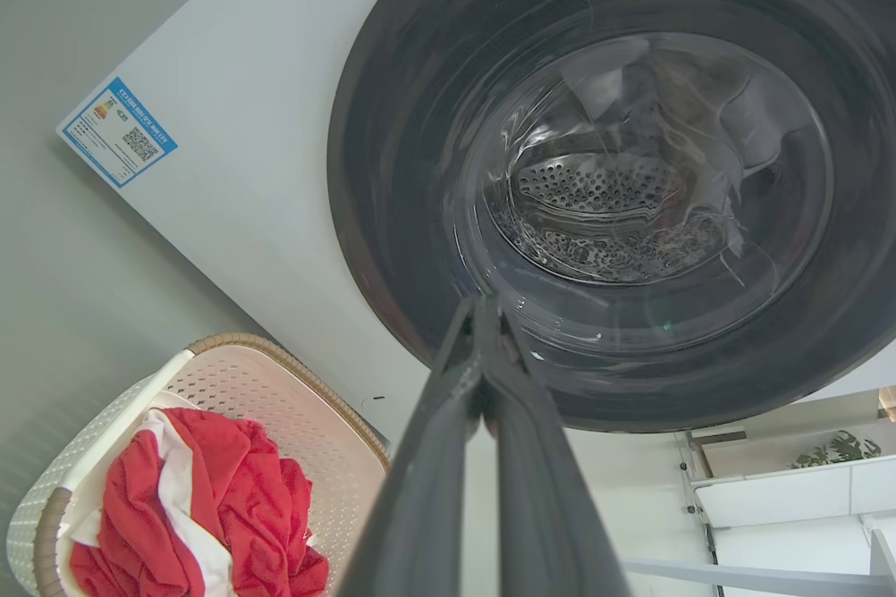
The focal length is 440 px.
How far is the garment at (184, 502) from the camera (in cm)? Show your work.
Real span ~ 18.3 cm
Edges: (103, 502), (309, 502)
Span in pixels = 309 - 103 = 206 px
Depth = focal length * real span / span in pixels = 440 * 18.3 / 206 = 39.1 cm
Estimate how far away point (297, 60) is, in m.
0.331
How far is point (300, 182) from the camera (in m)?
0.402
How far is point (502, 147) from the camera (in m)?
0.371
